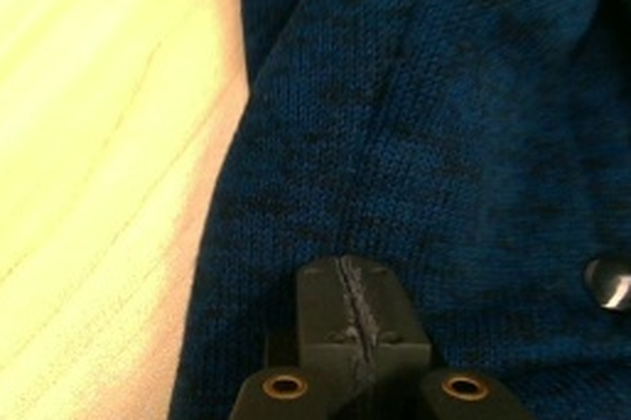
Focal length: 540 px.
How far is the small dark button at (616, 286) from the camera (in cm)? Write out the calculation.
True size: about 1.2 cm
Edge pixels: (602, 257), (627, 307)
Apparent size = sqrt((627 - 602)^2 + (307 - 257)^2) = 56 px
Distance = focal length * true size / apparent size = 540 * 1.2 / 56 = 11.6 cm
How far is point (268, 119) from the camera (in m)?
0.12
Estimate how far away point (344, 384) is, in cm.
8.0
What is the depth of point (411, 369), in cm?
7.9
